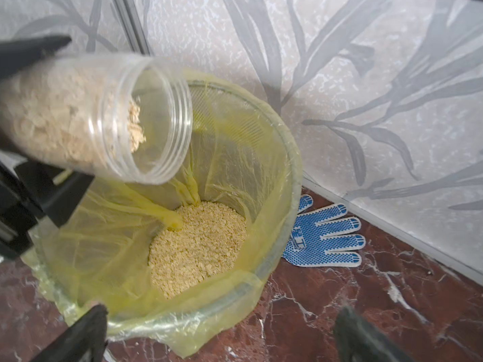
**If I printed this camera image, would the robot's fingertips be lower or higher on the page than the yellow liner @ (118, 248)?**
Lower

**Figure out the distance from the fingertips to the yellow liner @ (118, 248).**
About 26.6 cm

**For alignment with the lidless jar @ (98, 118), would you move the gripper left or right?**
Left

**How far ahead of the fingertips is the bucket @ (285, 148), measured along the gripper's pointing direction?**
About 16.1 cm

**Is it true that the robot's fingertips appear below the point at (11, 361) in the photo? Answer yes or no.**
No

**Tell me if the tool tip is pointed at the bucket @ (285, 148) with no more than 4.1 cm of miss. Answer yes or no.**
No

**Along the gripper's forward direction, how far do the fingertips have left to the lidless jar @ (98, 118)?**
About 4.5 cm

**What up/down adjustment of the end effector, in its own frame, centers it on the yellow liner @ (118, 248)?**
Down 12.8 cm

